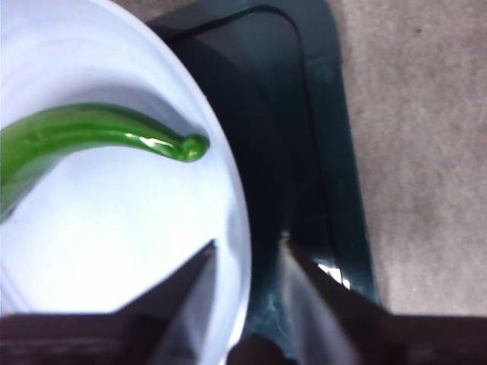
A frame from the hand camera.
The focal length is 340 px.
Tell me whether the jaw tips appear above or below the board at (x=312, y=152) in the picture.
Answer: Below.
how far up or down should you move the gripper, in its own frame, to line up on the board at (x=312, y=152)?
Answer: Up: 35 mm.
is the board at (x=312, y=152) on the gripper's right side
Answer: Yep.
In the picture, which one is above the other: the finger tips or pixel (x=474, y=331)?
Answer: The finger tips.
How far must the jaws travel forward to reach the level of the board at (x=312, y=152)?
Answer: Approximately 23 mm.
